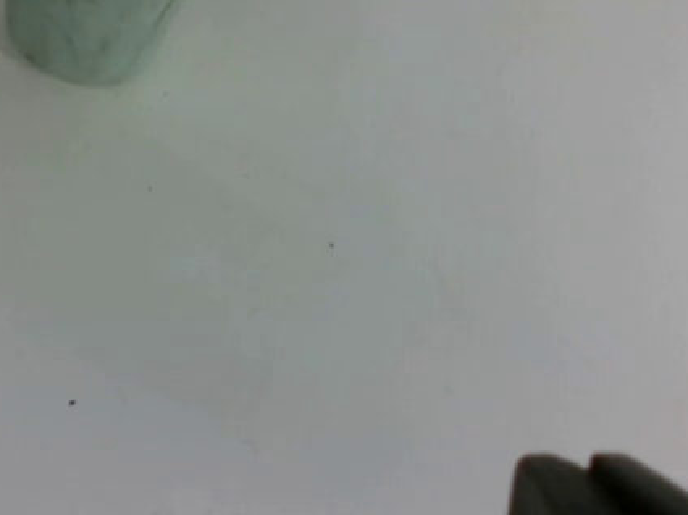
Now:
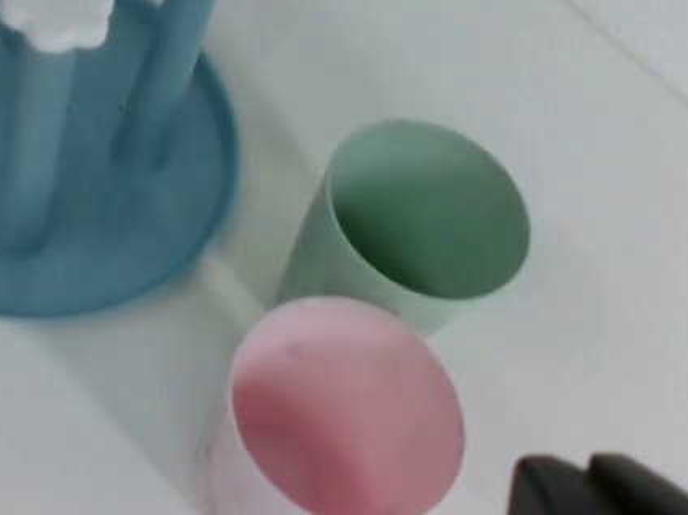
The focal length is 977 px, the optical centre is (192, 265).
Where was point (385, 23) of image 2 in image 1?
out of view
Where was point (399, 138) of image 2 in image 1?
out of view
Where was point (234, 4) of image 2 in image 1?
out of view
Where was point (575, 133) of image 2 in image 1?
out of view
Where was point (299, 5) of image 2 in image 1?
out of view
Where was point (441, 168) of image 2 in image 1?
out of view
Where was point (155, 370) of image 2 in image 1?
out of view
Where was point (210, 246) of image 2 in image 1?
out of view
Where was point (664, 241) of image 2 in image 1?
out of view
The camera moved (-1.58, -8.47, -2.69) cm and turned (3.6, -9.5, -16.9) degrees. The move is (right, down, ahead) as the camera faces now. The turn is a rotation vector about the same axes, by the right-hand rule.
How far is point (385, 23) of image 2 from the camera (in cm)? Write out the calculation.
Match in image 1: out of view, so can't triangulate
Estimated depth ≈ 51.7 cm
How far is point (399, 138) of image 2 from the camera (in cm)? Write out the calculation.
Match in image 1: out of view, so can't triangulate
Estimated depth ≈ 36.7 cm
